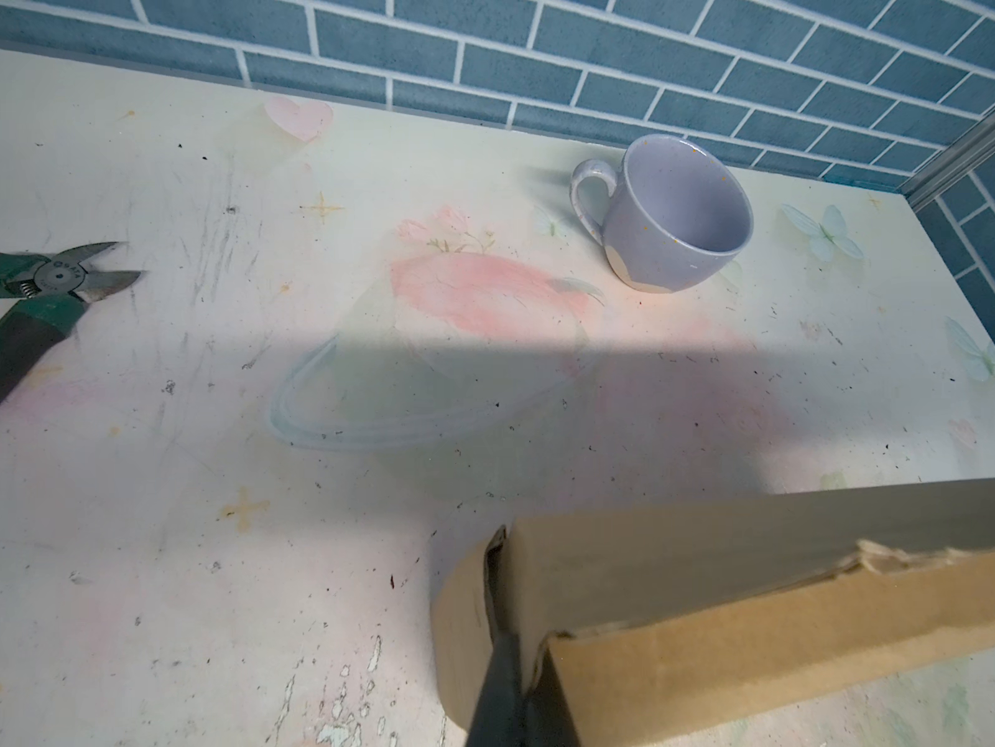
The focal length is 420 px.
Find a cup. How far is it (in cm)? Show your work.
Position in the image: (663, 247)
Endpoints: (625, 151), (709, 276)
Span in pixels = √((709 − 625)² + (276 − 151)²) = 151 px
Real span ≈ 11.6 cm
Distance = focal length × real span / span in pixels = 420 × 11.6 / 151 = 32.3 cm
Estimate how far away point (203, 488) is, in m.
0.23
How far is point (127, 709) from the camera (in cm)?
19.3
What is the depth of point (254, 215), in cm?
30.6
